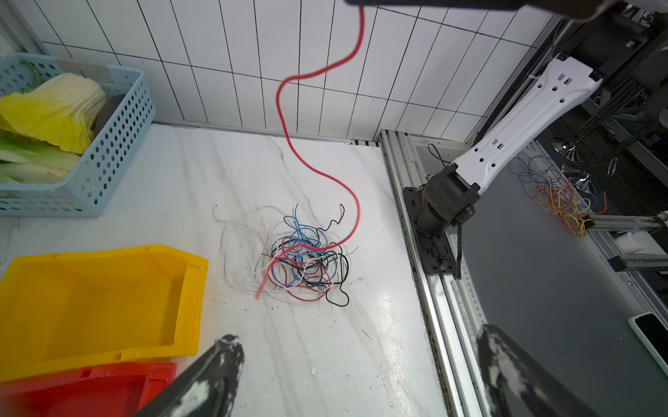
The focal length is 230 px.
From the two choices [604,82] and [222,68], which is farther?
[222,68]

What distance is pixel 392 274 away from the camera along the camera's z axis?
427mm

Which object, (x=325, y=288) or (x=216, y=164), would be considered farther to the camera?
(x=216, y=164)

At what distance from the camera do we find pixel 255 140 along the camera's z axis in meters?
0.523

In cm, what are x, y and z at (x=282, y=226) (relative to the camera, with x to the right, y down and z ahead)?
(-11.5, 2.9, 42.9)

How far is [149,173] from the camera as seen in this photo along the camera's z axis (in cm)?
42.4

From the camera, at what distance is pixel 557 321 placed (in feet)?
1.475

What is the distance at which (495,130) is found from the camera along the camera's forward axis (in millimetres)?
358

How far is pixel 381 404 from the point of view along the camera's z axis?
1.052 feet

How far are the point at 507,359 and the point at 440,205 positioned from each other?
0.343 metres

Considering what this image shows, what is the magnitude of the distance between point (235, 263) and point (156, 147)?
28.6 centimetres

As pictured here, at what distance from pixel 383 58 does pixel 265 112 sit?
0.300 m

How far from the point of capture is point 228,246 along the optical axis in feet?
1.269

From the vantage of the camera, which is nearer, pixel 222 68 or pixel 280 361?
pixel 280 361

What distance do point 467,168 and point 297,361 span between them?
37.1cm

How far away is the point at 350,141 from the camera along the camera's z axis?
62.3cm

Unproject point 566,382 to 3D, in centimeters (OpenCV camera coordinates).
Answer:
(36.9, 27.1, 39.2)
